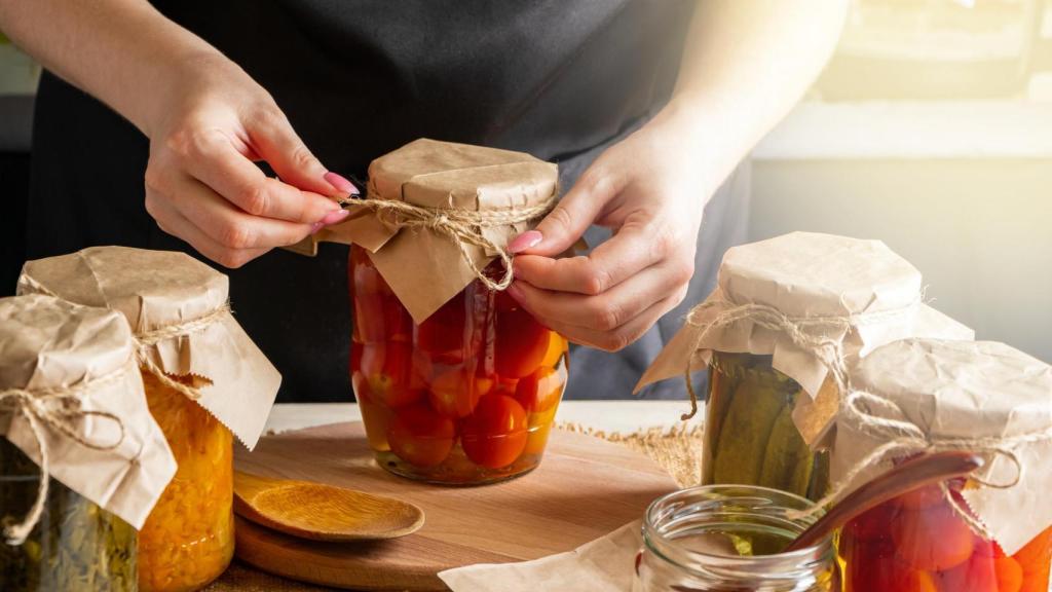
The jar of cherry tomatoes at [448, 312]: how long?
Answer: Around 149 mm, longest side.
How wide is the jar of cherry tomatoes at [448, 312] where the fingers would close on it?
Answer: Roughly 89 mm.
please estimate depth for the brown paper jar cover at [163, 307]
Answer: Maybe 700 mm.
